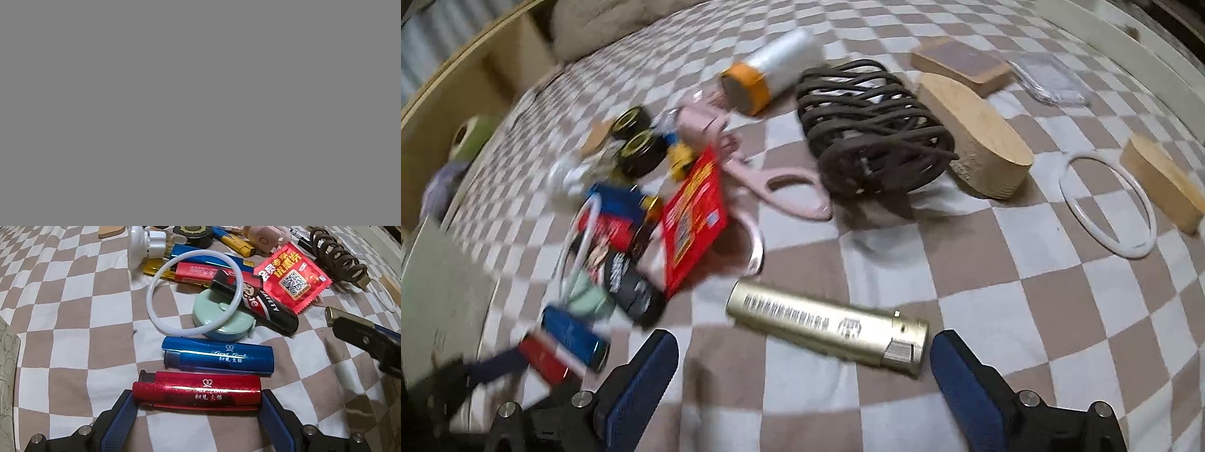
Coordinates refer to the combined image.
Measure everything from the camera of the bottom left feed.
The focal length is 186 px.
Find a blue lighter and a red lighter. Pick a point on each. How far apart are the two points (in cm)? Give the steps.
Blue lighter: at (218, 356), depth ≈ 12.5 cm
Red lighter: at (197, 391), depth ≈ 10.8 cm
Difference across the image ≈ 2.4 cm
Depth difference = 12.5 − 10.8 = 1.7 cm
Straight-line distance = √(difference across the image² + depth difference²) = √(2.4² + 1.7²) = 2.9 cm
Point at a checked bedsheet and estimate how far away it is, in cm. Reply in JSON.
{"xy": [76, 304], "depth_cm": 15.1}
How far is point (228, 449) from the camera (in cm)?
10.2
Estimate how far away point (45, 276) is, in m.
0.17
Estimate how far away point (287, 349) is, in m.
0.14
